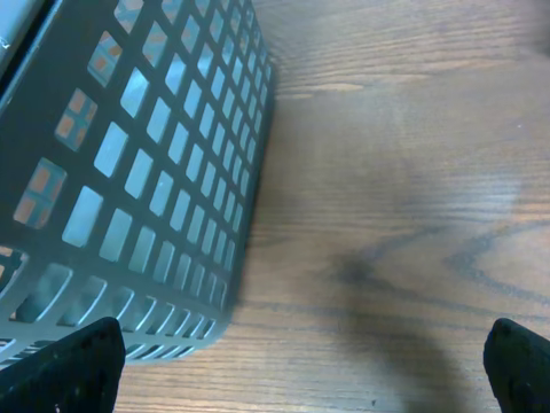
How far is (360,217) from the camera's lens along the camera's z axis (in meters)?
0.350

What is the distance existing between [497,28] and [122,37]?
1.310 feet

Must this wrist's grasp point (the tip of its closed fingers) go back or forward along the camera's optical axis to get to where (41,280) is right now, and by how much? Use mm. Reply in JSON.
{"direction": "forward", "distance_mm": 58}

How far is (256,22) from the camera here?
0.363 m

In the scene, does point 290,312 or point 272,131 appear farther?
point 272,131

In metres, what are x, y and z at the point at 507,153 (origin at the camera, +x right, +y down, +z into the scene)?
(0.215, -0.049, 0.328)

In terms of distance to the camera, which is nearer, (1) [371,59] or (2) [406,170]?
(2) [406,170]

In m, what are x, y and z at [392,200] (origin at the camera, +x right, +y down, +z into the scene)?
(0.112, -0.006, 0.347)

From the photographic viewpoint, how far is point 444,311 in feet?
0.957

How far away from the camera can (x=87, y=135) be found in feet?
0.541

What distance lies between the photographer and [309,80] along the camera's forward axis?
0.448 m

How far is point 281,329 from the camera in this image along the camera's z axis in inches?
13.01

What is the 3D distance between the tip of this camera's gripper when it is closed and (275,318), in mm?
251

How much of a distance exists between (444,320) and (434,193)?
114mm

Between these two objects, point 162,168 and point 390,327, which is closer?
point 162,168

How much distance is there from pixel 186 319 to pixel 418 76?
0.340m

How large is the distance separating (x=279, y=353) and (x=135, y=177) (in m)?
0.203

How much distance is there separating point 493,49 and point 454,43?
0.042 m

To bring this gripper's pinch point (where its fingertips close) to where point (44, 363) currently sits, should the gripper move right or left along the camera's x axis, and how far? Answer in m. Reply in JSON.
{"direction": "left", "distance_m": 0.049}

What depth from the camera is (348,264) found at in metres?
0.335

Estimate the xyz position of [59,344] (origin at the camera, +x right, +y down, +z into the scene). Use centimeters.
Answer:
(-4.4, 2.9, 8.0)

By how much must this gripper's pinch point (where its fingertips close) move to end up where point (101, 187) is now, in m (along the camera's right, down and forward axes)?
(-0.085, -0.042, 0.080)

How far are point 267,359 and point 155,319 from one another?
0.435 feet

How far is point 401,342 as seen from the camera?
29.3cm

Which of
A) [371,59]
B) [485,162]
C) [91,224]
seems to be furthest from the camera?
[371,59]

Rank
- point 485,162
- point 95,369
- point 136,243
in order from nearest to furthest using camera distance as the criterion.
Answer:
point 95,369, point 136,243, point 485,162

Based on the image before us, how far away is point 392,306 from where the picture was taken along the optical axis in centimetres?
30.7
